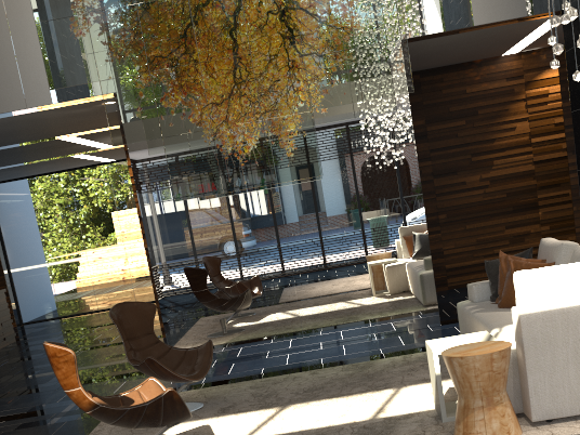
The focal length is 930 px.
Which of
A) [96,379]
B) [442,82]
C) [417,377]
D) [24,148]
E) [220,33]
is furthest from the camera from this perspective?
[24,148]

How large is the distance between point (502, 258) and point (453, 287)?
5.08 metres

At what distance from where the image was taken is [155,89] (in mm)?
8616

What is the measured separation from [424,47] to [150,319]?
4463 mm

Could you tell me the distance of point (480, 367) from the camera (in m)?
5.01

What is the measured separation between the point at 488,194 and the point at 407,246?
3.25 meters

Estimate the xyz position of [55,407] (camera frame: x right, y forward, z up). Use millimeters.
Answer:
(-2195, 8574, -1758)

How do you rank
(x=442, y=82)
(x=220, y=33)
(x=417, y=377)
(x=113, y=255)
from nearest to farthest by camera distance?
1. (x=417, y=377)
2. (x=220, y=33)
3. (x=442, y=82)
4. (x=113, y=255)

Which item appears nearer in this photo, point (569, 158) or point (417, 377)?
point (417, 377)

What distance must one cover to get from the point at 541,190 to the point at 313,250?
419 cm

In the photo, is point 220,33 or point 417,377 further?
point 220,33

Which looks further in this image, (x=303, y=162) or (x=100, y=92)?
(x=100, y=92)

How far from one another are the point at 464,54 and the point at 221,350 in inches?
185

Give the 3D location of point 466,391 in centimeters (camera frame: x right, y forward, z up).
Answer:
(98, 508, -95)

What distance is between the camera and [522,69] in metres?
12.3

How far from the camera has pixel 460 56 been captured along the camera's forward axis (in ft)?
38.4

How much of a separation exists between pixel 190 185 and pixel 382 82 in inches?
75.4

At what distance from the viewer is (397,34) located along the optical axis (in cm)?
855

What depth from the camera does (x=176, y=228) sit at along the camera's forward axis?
377 inches

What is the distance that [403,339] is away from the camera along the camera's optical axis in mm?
9084

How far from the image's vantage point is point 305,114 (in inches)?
338

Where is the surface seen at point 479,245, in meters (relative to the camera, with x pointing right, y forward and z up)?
(2.49, 12.39, -0.37)

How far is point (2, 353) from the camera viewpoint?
14065 millimetres
